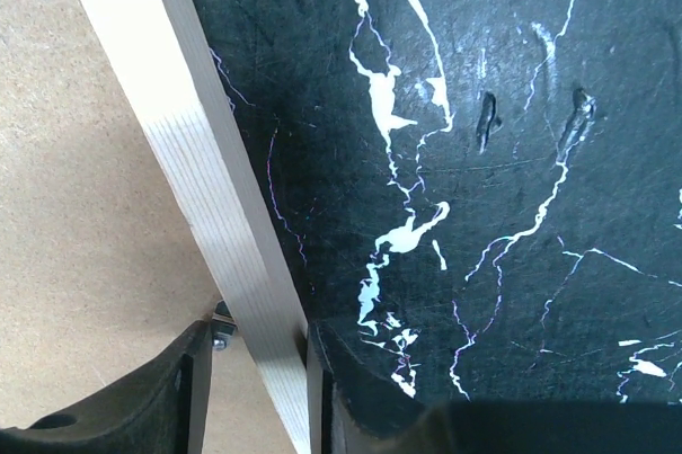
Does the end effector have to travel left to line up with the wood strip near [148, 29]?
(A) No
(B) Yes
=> B
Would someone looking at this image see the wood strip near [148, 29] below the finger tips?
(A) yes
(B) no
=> B
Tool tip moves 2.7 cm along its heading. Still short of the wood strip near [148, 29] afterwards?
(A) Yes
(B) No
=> B
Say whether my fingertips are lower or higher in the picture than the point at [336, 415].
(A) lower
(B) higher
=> B
